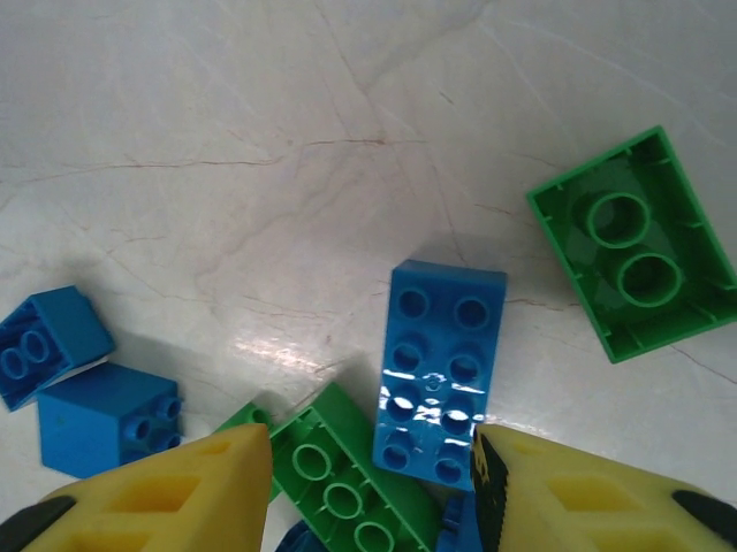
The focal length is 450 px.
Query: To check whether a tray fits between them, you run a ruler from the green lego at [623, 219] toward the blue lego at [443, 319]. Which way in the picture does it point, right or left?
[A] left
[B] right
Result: [A] left
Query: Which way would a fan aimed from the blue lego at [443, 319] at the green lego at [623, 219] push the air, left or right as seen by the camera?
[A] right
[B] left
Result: [A] right
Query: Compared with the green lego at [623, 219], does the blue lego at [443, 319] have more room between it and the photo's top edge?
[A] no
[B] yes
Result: [B] yes
